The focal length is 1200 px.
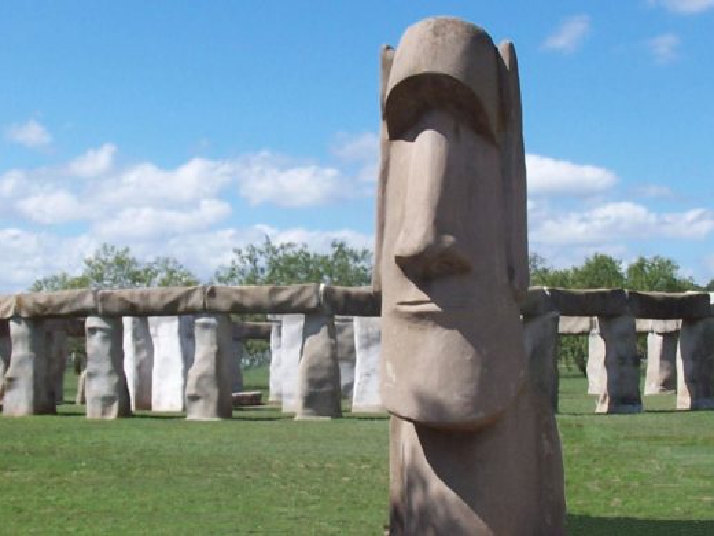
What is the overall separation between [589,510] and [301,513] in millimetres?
2259

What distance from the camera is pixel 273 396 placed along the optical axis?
92.6 feet

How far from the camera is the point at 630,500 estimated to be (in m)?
9.88

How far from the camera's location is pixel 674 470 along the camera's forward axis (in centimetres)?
1180

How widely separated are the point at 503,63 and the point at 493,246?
3.19 ft

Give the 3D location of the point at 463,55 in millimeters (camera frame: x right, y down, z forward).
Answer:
(527, -1050, 5938)

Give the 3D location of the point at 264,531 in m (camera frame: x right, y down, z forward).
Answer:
(-0.65, 1.85, 8.45)

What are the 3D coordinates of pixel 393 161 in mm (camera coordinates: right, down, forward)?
(190, -556, 6263)

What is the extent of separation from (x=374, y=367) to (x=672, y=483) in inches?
472

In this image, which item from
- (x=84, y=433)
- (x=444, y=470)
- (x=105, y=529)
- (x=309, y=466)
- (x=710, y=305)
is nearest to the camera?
(x=444, y=470)

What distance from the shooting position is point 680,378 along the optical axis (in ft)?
74.3

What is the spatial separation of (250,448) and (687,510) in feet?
19.7

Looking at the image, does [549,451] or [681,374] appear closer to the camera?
[549,451]

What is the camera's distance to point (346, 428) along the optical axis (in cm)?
1689

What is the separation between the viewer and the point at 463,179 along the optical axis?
5918mm

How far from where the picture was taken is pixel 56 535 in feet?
27.4

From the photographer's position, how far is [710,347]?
22.1m

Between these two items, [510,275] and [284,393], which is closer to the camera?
[510,275]

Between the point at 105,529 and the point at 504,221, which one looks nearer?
the point at 504,221

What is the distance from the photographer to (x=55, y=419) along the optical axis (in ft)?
61.9

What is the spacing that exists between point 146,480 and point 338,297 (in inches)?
316

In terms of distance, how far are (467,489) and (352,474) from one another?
19.0ft

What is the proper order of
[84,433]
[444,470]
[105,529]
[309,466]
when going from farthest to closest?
[84,433]
[309,466]
[105,529]
[444,470]
